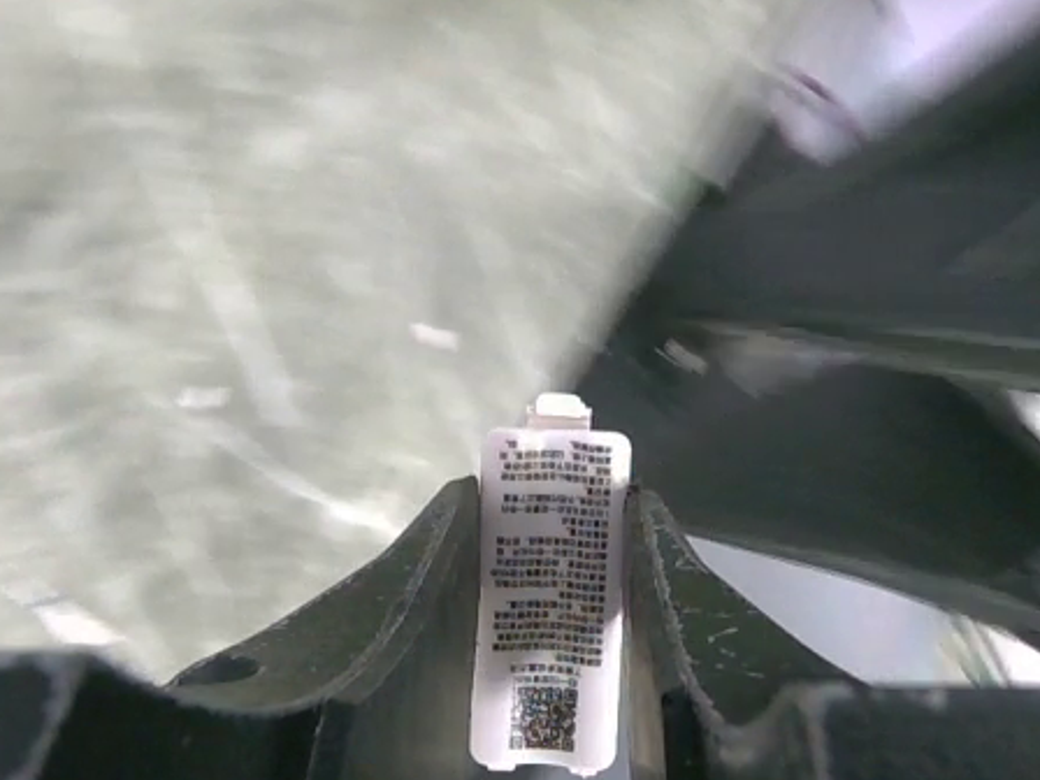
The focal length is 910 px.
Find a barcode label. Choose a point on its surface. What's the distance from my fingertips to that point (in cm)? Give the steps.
Where the fingertips would meet: at (559, 506), depth: about 14.9 cm
Barcode label: at (555, 474), depth: about 15.0 cm
Ahead = object depth - fingertip depth = 15.0 - 14.9 = 0.1 cm
Right of the fingertips: about -0.1 cm
Down from the fingertips: about -0.5 cm
Straight-line distance = sqrt(ahead^2 + right^2 + down^2) = sqrt(0.1^2 + (-0.1)^2 + (-0.5)^2) = 0.5 cm
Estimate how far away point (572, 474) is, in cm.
15.0
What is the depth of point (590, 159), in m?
0.474
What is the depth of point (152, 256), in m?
0.316
